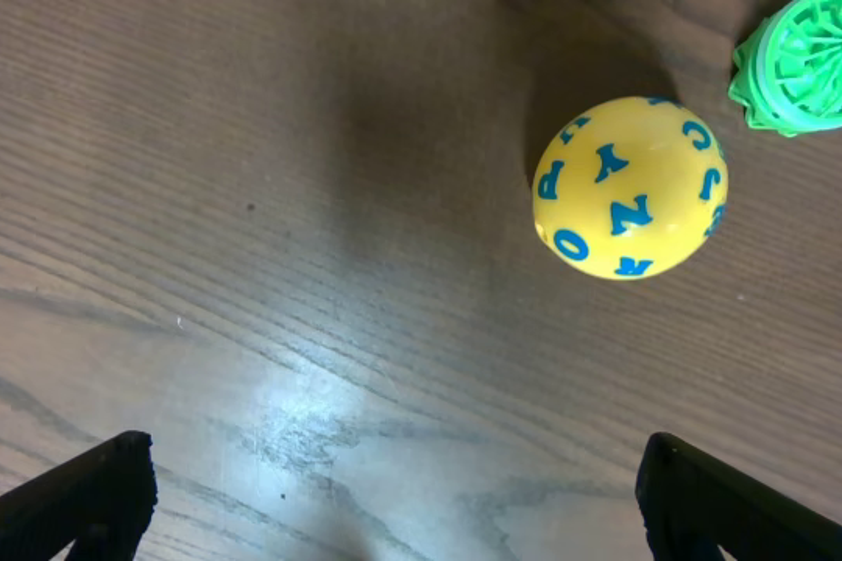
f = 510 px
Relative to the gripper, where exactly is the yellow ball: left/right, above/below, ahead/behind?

78 mm right / 28 mm up / 87 mm forward

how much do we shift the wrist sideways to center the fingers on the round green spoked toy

162 mm right

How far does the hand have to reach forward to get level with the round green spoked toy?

~140 mm

